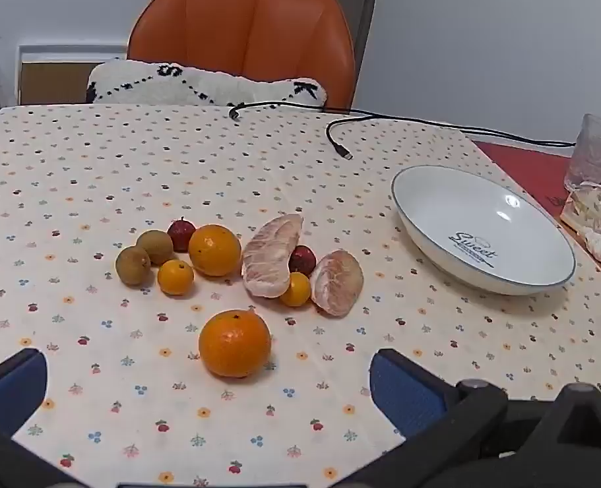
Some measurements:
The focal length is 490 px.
Would the point at column 128, row 215 be more than 10 inches from the camera in this shot? (Y/N)

Y

Tell me the distance between the camera and the point at column 474, row 235. In inches, please. Digits only.

19.7

The point at column 72, row 184 is how far from the camera, in inches? Digits only.

16.5

Please determine whether the point at column 188, row 193 is closer to the camera than the point at column 239, row 53. (Y/N)

Y

Taking 25 inches as the threshold, is the point at column 134, row 55 beyond it from the camera? (Y/N)

Y

Please report the distance between the lens and the point at column 594, row 78. In inches, please. Digits only.

38.5

The point at column 474, row 235 is how far from the point at column 72, row 184, in inches? Digits only.

16.0

